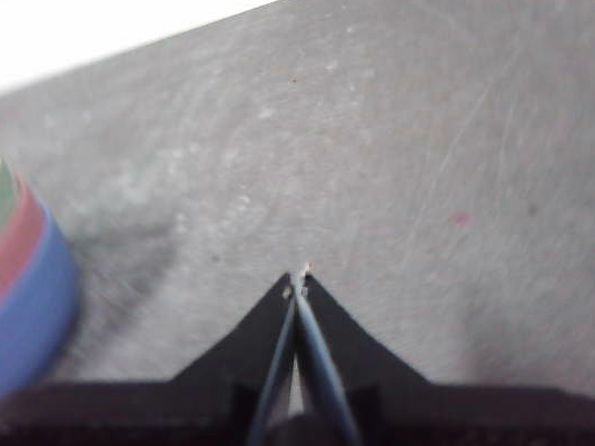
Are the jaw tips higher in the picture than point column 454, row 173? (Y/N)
N

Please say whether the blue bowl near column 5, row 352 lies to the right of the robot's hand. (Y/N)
N

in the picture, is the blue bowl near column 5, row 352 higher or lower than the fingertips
lower

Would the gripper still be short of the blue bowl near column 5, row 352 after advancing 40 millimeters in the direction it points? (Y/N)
Y

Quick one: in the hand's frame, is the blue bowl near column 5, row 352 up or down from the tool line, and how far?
98 millimeters down

